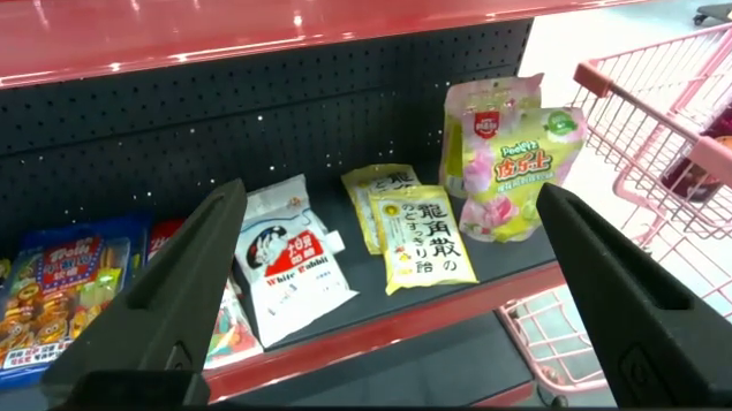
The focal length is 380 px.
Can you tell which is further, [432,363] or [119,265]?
[432,363]

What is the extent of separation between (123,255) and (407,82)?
1.669 ft

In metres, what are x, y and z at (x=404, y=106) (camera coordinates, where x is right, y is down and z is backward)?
(0.066, -0.171, -0.658)

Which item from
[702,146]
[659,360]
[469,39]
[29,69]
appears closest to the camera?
[659,360]

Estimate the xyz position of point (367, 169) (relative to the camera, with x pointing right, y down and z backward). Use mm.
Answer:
(2, -65, -698)

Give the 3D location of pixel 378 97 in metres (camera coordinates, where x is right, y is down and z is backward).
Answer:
(0.021, -0.179, -0.631)

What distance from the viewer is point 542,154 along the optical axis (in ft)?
1.711

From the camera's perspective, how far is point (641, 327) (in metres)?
0.080

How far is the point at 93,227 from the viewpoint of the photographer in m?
0.572

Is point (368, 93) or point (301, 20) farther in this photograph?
point (368, 93)

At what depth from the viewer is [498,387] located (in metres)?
0.824

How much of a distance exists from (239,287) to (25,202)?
1.113ft

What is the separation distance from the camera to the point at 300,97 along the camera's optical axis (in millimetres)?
586

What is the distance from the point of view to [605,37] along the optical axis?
2.547 m

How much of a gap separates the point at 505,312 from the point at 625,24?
9.294 feet

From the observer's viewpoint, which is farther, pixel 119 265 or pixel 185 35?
pixel 119 265

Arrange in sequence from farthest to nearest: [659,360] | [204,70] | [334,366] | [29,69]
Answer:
[334,366] > [204,70] > [29,69] > [659,360]

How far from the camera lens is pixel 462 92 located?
1.775 ft

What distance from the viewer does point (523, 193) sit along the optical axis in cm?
55.0

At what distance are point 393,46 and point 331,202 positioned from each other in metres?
0.270

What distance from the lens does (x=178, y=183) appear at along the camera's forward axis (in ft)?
1.986

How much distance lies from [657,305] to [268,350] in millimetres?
465

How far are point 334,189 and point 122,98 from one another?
341mm
